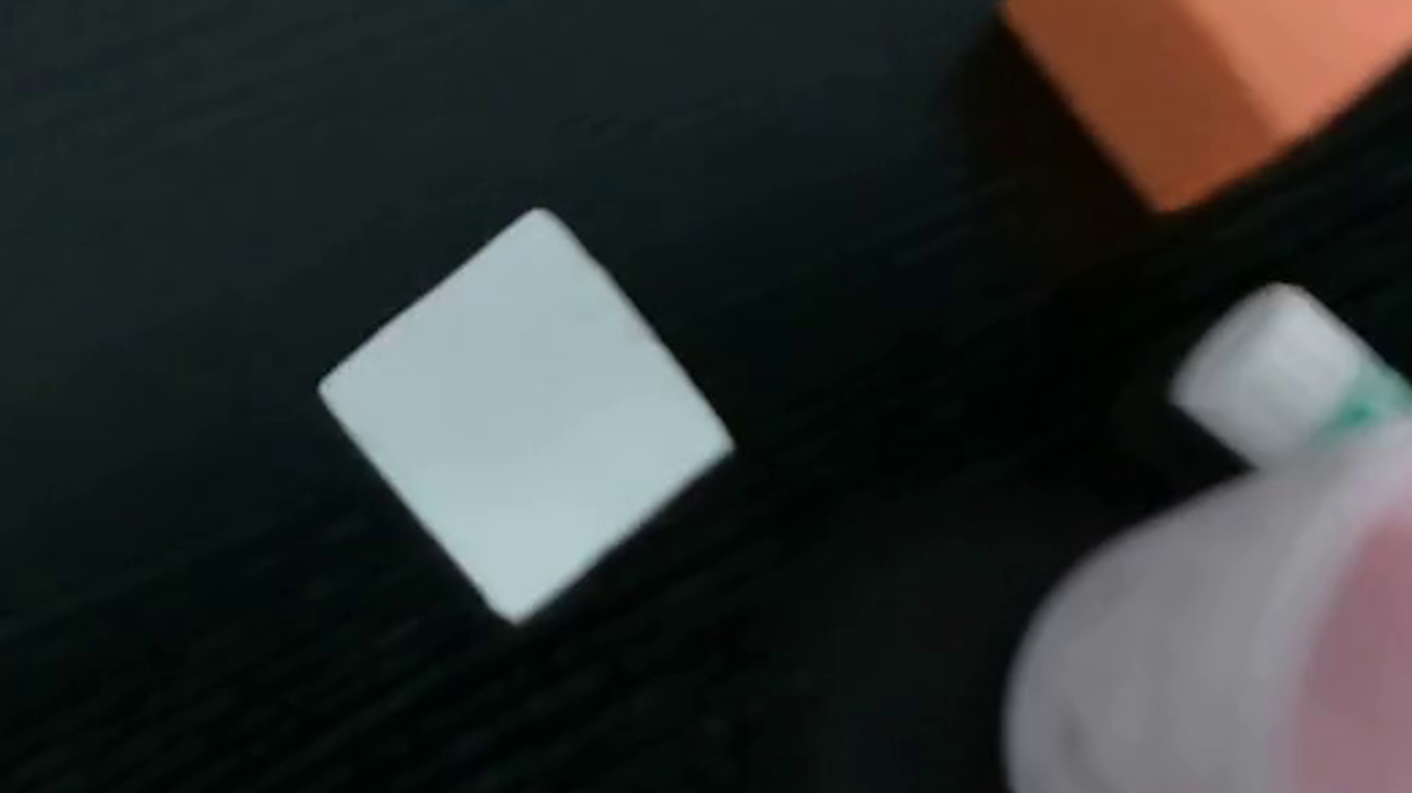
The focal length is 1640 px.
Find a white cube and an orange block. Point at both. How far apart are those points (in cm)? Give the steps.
White cube: at (527, 414), depth ≈ 19.7 cm
Orange block: at (1205, 17), depth ≈ 19.8 cm
Gap in the image plane ≈ 9.4 cm
Depth gap = 19.8 - 19.7 = 0.1 cm
Straight-line distance = √(gap in the image plane² + depth gap²) = √(9.4² + 0.1²) = 9.4 cm
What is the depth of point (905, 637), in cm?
22.2
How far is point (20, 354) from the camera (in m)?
0.215
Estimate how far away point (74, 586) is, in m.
0.211
